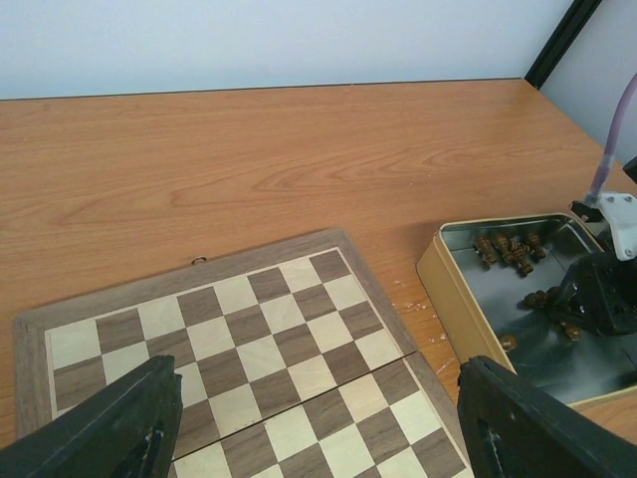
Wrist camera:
Q1. Judge whether the surface at [77, 360] lies more than 640 millimeters away from the camera.
A1. no

Q2. depth of the surface at [478, 258]
Roughly is fine. Reply in plain English.
A2. Its depth is about 439 millimeters.

Q3. From where this photo was taken, how far away is the surface at [533, 244]? Roughly is fine. Reply in plain English.
A3. It's roughly 450 millimeters from the lens.

Q4. Could you estimate how far the surface at [272, 401] is from the camera? Roughly is fine. Reply in plain English.
A4. It's about 282 millimeters away.

